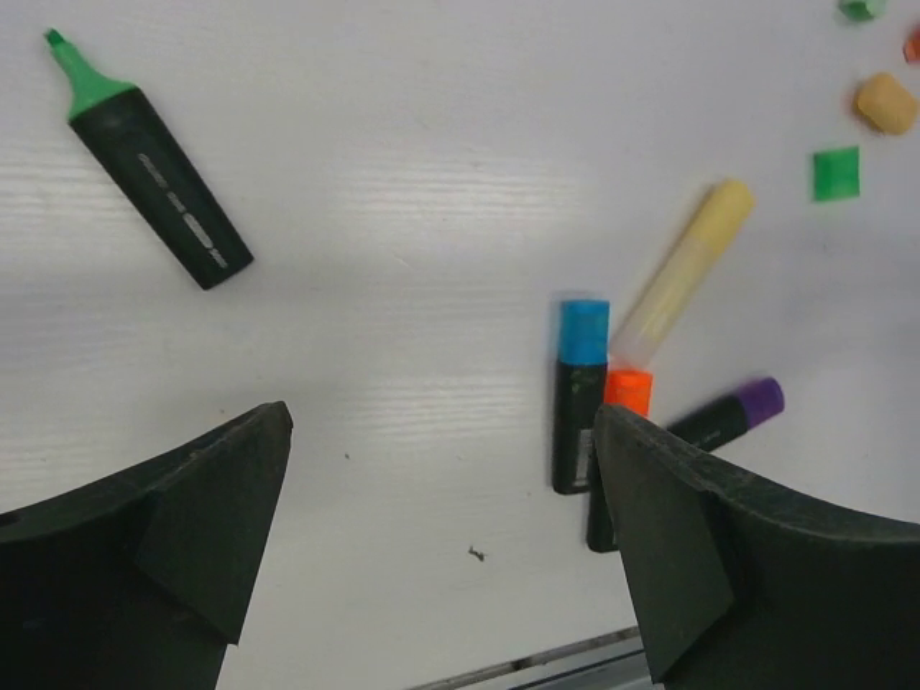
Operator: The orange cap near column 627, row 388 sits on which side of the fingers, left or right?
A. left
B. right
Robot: B
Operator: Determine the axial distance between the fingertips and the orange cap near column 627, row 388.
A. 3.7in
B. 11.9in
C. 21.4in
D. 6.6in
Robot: A
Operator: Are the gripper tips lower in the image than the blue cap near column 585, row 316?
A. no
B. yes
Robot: B
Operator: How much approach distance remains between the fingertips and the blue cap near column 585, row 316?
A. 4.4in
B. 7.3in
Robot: A
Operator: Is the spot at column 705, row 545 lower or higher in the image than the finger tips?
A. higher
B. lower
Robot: B
